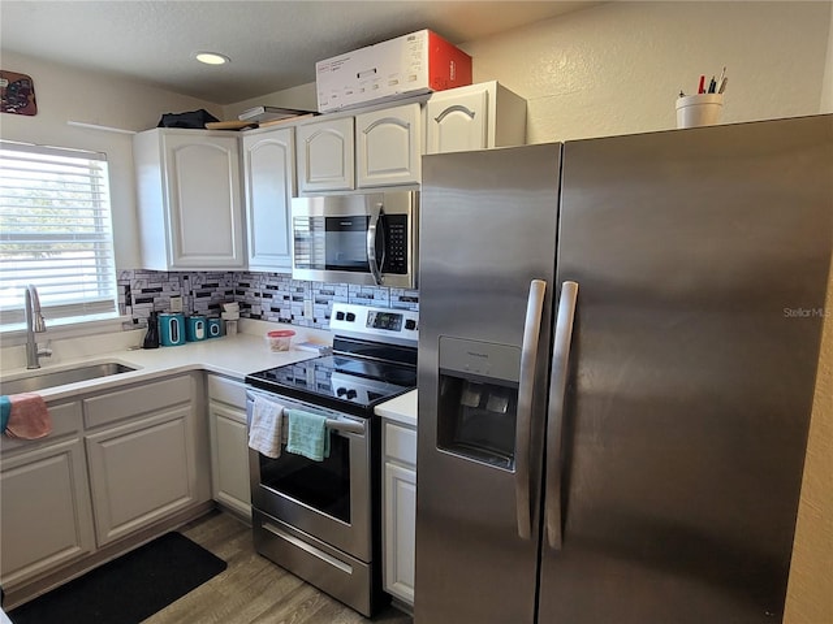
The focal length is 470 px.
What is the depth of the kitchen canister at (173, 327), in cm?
281.2
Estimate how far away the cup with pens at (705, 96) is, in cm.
107.8
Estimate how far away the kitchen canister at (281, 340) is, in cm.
268.8
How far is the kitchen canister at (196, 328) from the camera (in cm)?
292.4
